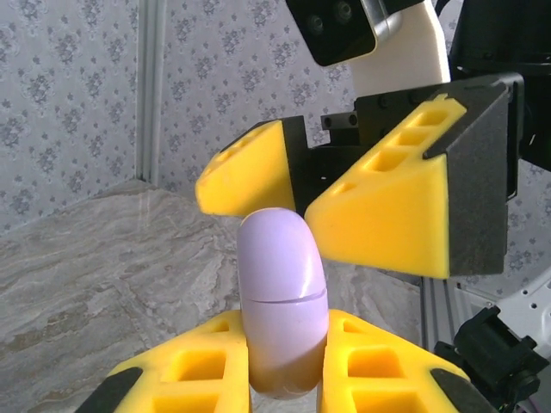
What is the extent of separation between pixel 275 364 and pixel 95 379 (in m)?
0.419

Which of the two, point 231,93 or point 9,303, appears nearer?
point 9,303

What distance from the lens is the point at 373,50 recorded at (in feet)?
0.484

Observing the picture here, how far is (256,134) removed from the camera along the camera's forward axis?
180 mm

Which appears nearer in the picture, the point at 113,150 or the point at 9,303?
the point at 9,303

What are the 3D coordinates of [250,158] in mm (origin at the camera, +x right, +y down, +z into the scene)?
(-15, -25, 173)

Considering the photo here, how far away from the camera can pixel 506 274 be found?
0.691 metres

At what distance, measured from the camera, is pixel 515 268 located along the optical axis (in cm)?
68.1

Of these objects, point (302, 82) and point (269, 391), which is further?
point (302, 82)

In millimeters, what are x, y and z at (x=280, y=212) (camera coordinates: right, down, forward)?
(0, 1, 83)

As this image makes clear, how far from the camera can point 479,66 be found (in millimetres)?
181

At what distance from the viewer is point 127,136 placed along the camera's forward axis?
0.806m

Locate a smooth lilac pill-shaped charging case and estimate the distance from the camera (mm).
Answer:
[282, 292], 71 mm

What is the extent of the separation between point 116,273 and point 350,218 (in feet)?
1.801

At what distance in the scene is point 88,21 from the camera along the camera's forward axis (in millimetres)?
613

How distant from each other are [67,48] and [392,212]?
706mm

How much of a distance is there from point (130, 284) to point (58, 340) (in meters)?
0.125

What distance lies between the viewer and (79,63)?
62.3 cm
